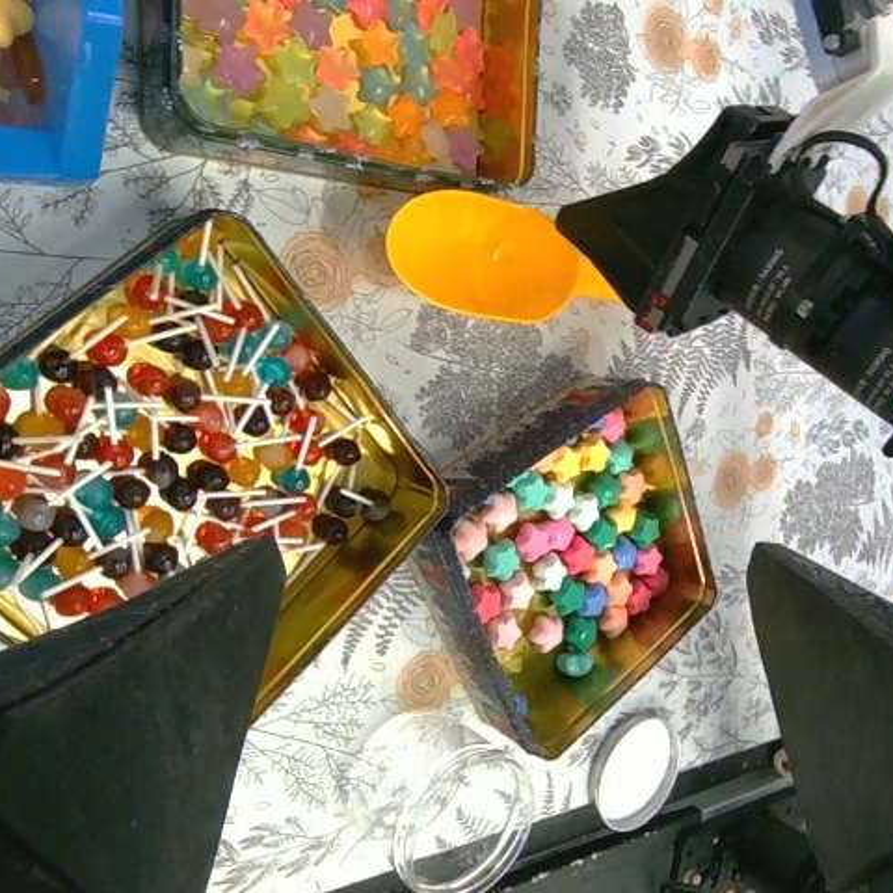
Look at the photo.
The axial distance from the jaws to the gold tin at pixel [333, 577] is 12 cm.
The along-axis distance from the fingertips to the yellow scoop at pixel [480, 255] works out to 27 cm.
